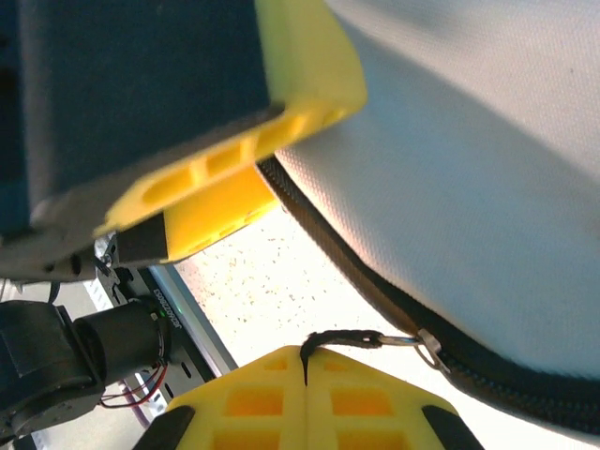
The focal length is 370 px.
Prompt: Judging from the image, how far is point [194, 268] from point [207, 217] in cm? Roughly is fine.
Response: I get 20 cm.

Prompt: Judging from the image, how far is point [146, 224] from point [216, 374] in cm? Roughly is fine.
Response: I get 22 cm.

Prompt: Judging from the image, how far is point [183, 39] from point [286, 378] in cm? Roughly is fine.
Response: I get 6 cm.

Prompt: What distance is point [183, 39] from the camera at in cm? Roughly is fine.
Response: It's about 5 cm away.

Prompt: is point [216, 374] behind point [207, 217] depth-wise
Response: yes

